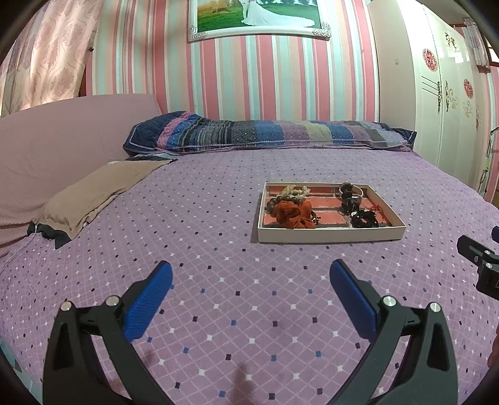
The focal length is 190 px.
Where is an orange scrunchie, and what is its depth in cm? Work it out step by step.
Location: (292, 215)
Endpoints: (293, 202), (293, 228)
Apparent span = 228 − 202 = 26 px
Physical span ≈ 4.8 cm
Depth = focal length × physical span ÷ apparent span = 190 × 4.8 ÷ 26 = 35.1 cm
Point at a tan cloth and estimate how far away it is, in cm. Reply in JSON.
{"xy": [87, 204], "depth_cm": 51.1}
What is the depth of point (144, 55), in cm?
130.2
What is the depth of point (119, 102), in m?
1.07
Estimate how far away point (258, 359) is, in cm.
17.0
